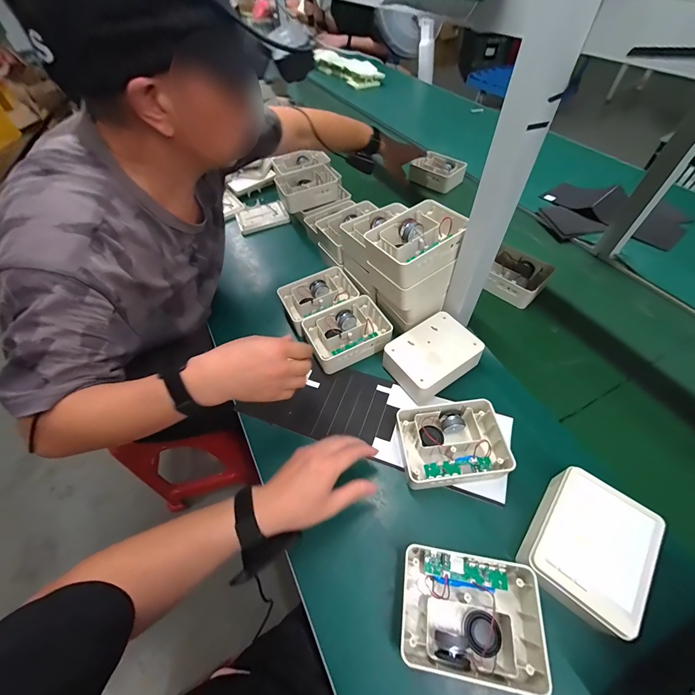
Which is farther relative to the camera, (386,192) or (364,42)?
(364,42)

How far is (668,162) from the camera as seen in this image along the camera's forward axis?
55.6 centimetres

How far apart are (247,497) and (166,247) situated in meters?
0.373

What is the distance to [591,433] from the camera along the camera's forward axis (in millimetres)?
479

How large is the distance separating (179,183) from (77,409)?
32.5 centimetres

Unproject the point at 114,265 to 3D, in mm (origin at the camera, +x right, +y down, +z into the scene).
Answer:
(-297, -104, 402)

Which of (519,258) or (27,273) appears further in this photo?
(519,258)

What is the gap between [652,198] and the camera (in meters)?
0.601

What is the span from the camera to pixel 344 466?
0.380m

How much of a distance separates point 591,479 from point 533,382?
7.92 inches

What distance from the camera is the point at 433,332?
1.766 feet

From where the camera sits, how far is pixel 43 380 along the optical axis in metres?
0.357

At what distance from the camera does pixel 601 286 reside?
0.705 m

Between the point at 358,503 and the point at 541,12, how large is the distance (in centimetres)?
56.1

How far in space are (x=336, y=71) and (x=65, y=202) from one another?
5.524 feet

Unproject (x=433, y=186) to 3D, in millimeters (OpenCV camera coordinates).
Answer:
(248, -465, 910)

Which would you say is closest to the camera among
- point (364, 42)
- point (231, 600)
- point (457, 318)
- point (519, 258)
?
point (457, 318)

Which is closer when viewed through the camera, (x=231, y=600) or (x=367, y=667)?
(x=367, y=667)

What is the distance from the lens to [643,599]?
1.049 feet

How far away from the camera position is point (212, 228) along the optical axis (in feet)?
1.904

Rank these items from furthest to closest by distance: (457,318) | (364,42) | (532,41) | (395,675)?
(364,42) → (457,318) → (395,675) → (532,41)

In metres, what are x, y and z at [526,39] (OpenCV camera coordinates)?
(0.167, -0.287, 0.294)

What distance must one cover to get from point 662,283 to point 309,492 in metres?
0.928
